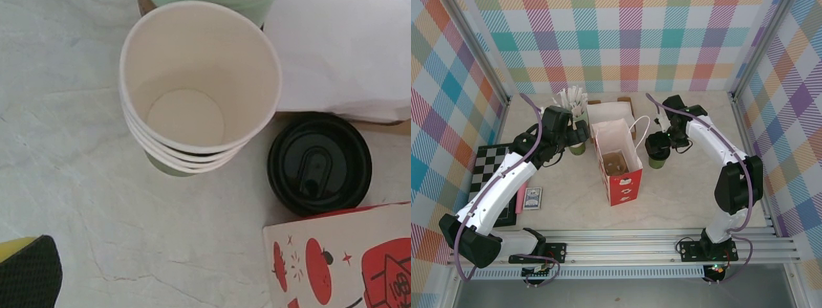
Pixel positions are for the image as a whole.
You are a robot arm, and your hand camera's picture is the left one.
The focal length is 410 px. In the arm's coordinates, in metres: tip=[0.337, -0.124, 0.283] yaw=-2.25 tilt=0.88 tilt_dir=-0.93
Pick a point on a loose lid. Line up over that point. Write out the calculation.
Loose lid: pixel (319, 162)
Where the gripper would land: (167, 269)
Gap right in the picture ≈ 0.125 m
Gap up in the picture ≈ 0.089 m
Picture right, in the arm's axes = (cos(yaw), sin(yaw)) = (cos(-2.25), sin(-2.25)) = (-0.628, -0.778)
Picture up, in the arm's axes = (-sin(yaw), cos(yaw)) = (0.778, -0.628)
Move = gap right × picture right + gap up × picture up = 0.125 × (-0.628, -0.778) + 0.089 × (0.778, -0.628) = (-0.009, -0.153) m
Target = tip + move = (0.337, -0.124) + (-0.009, -0.153) = (0.328, -0.277) m
Distance to move = √((-0.009)² + (-0.153)²) = 0.153 m
Already lined up (within 0.02 m)? 0.153 ≥ 0.02, so no
